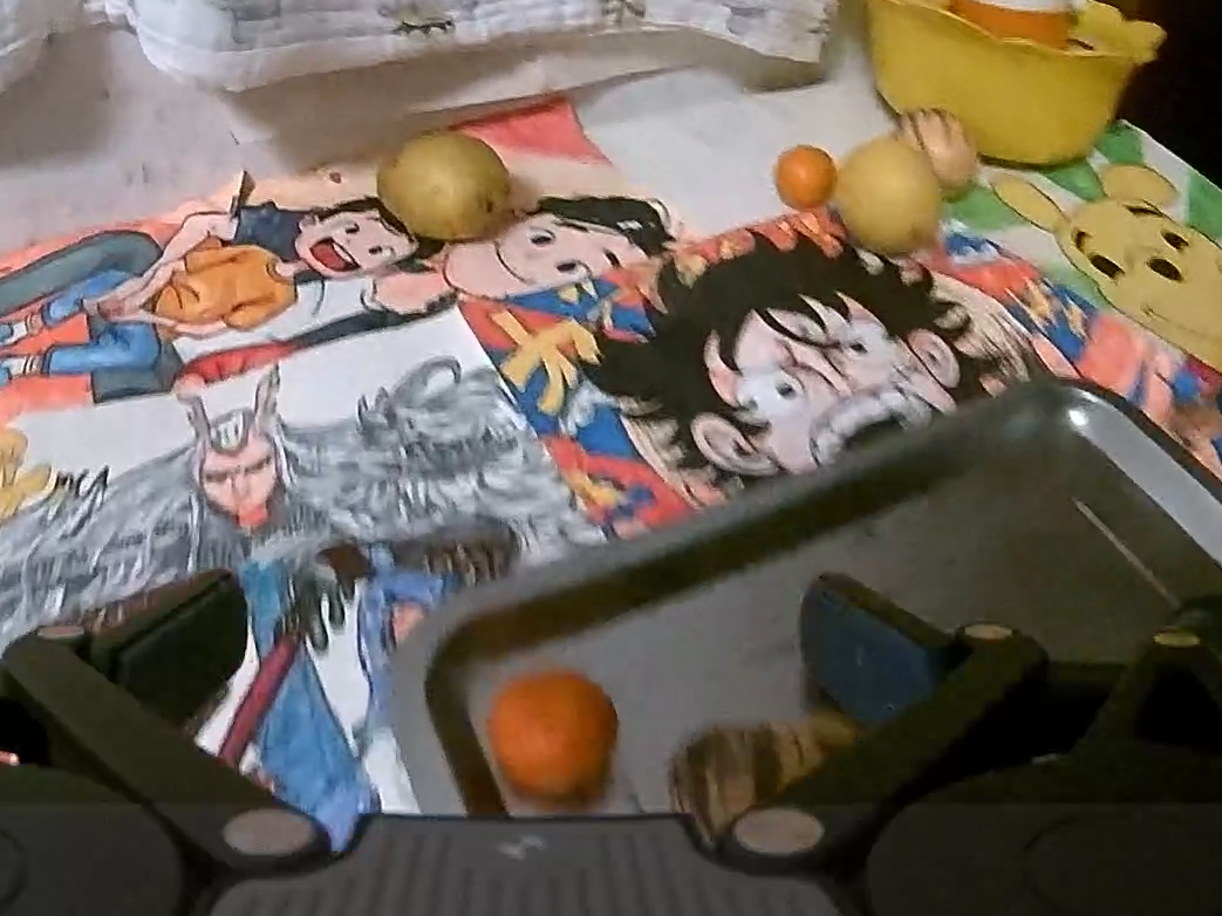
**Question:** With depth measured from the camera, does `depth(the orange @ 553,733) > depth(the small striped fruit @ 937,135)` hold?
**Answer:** no

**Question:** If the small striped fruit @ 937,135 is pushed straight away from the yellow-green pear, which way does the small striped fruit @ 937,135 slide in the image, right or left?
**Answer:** right

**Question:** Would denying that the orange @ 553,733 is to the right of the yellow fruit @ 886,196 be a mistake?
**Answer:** no

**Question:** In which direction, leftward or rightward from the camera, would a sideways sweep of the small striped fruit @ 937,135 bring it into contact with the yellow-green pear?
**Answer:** leftward

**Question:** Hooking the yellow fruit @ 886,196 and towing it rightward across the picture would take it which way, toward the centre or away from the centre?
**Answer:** away from the centre

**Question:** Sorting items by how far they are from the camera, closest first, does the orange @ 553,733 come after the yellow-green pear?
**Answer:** no

